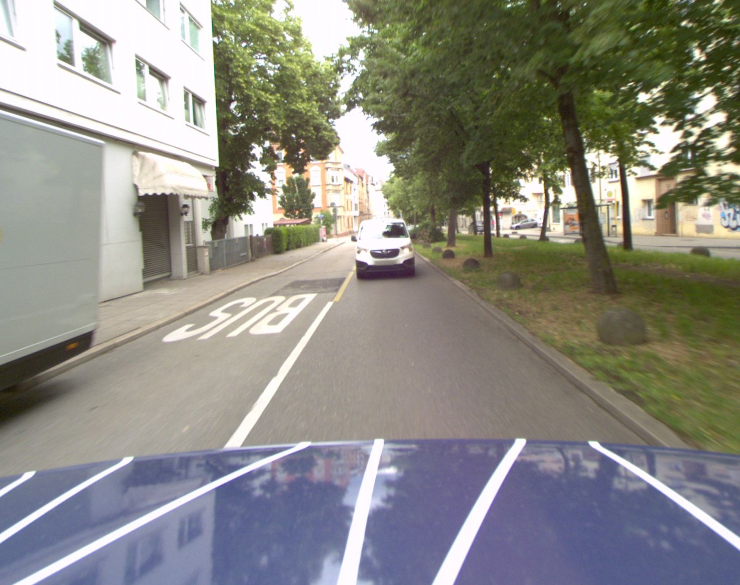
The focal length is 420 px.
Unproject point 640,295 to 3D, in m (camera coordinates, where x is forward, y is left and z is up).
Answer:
(6.77, -4.36, -0.04)

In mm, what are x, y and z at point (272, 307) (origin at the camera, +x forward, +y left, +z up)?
(9636, 2224, -311)

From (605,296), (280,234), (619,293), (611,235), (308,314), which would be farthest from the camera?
(611,235)

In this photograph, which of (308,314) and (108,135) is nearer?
(308,314)

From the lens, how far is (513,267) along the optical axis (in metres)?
11.6

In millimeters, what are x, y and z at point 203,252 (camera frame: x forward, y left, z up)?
(15340, 6081, 1493)

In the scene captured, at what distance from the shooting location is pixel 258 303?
10389 millimetres

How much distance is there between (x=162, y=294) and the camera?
11.6m

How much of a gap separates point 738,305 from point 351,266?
1361cm

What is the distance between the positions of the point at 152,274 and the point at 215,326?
19.2 feet

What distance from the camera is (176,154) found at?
12.7 metres

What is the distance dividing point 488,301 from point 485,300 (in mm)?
73

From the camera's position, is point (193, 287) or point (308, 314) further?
point (193, 287)

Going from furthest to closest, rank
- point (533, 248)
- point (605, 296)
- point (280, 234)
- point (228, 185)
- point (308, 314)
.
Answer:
1. point (280, 234)
2. point (228, 185)
3. point (533, 248)
4. point (308, 314)
5. point (605, 296)

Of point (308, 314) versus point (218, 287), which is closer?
point (308, 314)

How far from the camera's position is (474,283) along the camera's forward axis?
10327 mm

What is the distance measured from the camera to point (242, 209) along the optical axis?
22.6m

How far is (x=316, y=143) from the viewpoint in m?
21.2

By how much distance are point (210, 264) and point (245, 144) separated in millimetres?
7682

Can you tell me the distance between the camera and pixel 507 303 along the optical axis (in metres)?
7.64

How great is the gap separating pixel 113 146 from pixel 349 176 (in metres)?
64.2

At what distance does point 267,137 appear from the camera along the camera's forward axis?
78.9ft

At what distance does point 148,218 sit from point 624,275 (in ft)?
39.8
